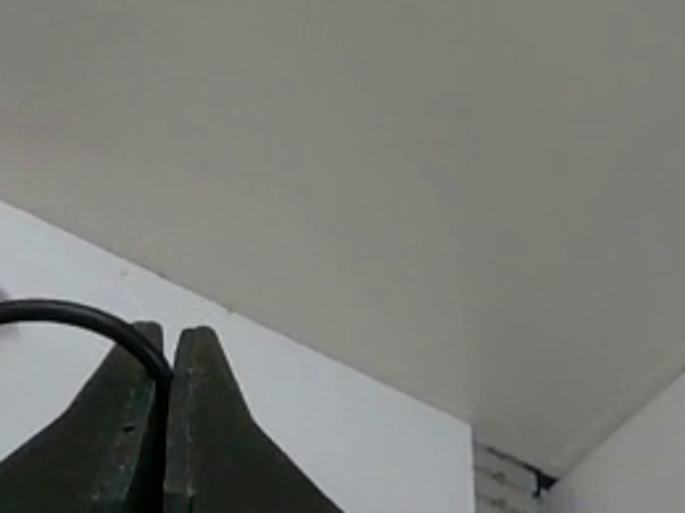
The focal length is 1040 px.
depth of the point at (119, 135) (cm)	76.2
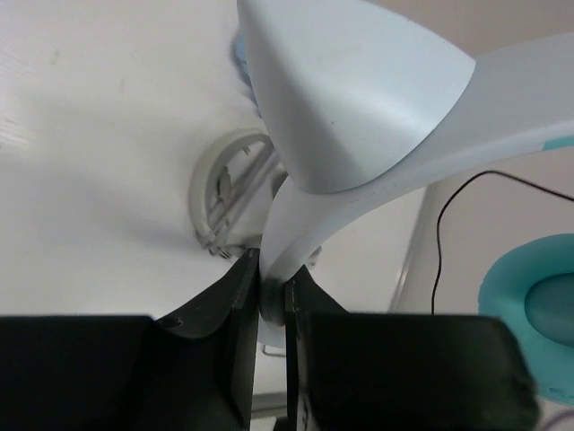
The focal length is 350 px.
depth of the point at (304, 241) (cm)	9.9
